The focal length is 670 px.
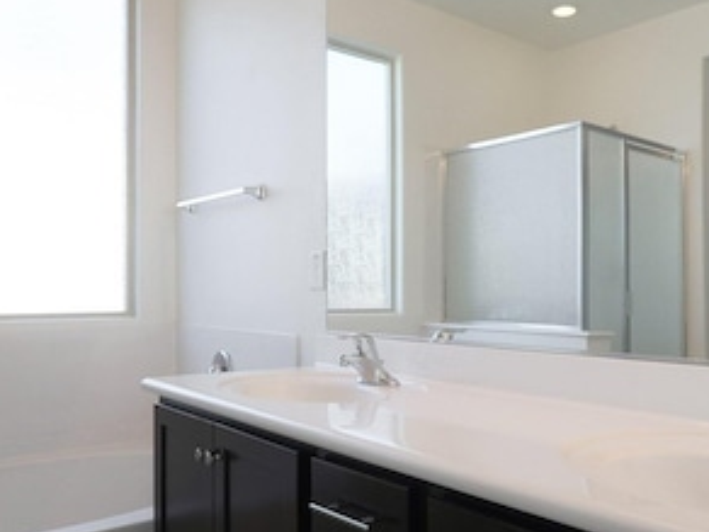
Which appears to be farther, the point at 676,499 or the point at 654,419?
the point at 654,419

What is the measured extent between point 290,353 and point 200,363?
0.73 metres

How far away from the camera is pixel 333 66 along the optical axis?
81.7 inches

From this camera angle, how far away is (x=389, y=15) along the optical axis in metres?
1.89

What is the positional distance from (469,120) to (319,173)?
2.06 ft

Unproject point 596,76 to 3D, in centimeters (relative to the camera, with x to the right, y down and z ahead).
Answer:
(51, -39, 137)

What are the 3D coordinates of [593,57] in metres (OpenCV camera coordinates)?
(0.51, -0.44, 1.38)

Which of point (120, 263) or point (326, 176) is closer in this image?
point (326, 176)

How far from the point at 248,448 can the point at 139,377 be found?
5.89 feet

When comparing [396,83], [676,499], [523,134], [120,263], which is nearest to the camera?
[676,499]

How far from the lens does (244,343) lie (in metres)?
2.51

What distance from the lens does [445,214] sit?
1.72 meters

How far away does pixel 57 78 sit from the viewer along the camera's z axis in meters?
2.92

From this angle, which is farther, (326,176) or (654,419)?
(326,176)

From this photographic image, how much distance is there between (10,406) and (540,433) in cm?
228

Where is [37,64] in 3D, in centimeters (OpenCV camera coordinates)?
(-129, -82, 288)

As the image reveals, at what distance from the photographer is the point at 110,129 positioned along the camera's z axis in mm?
3041

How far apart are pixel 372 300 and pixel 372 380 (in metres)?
0.27

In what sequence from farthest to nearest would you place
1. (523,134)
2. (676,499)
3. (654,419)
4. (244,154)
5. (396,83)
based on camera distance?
(244,154) → (396,83) → (523,134) → (654,419) → (676,499)

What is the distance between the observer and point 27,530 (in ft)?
8.36

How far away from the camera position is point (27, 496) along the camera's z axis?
2.59m

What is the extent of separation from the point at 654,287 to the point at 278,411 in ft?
2.50

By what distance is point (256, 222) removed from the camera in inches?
97.3
